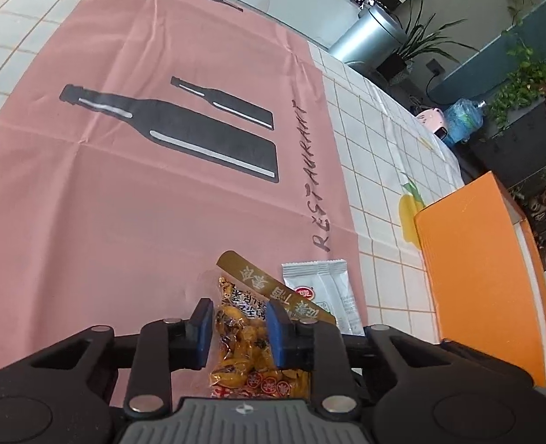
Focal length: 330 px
Straight-line distance, the worktop located at <1, 183> to the spot at pixel <517, 214>?
59.6 cm
how far away is the spot at pixel <272, 3> from the camera in this shot
137.9 cm
Given the worktop located at <1, 183> and the sachet located at <324, 288>, return the one closer to the camera.
the worktop
From the camera, how far is the spot at pixel <203, 349>?
9.8 cm
